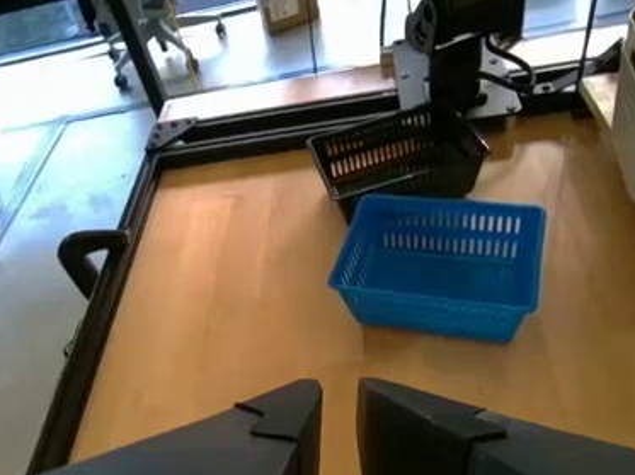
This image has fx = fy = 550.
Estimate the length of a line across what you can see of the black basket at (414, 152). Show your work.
Real size ≈ 16.9 cm
Opposite edges: (325, 184), (482, 138)
Size in pixels = √((482 - 325)² + (184 - 138)²) = 164 px
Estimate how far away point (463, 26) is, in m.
0.55
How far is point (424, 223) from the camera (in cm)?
50.5
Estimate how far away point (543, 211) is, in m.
0.45
